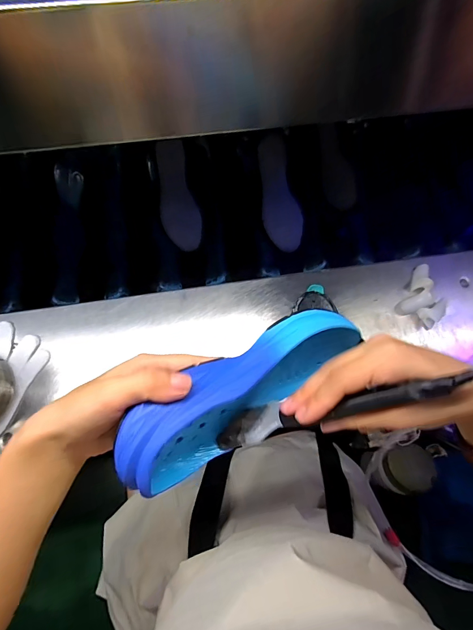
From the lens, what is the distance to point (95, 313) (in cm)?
55.7

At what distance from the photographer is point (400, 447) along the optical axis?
52.3 centimetres

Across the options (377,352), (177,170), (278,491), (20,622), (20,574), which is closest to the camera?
(377,352)

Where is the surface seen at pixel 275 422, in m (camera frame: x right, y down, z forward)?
(0.030, 0.081, 0.255)

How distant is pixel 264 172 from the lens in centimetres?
65.3

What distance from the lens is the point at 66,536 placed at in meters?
1.17

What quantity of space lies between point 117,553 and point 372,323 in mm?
513

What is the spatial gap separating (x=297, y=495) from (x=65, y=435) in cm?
29.3

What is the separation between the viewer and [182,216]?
2.137 feet

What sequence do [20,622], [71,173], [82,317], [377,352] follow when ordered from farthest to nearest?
1. [20,622]
2. [71,173]
3. [82,317]
4. [377,352]

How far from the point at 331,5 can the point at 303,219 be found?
0.31 metres

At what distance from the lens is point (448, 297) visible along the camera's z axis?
59.9cm

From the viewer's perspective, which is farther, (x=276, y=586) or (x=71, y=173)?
(x=71, y=173)

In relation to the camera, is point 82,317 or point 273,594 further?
point 82,317

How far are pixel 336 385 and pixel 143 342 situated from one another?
387 millimetres

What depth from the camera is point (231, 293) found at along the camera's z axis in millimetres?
587

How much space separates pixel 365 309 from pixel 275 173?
31.0cm

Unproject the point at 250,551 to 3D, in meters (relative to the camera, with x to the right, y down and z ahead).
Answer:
(0.011, 0.190, 0.272)

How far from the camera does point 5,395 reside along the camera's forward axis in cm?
48.7

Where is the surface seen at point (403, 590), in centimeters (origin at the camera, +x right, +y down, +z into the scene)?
(15.8, 26.2, 32.1)

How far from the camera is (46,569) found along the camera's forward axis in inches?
44.03

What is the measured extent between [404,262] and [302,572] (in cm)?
53.6

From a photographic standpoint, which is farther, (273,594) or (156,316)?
(156,316)
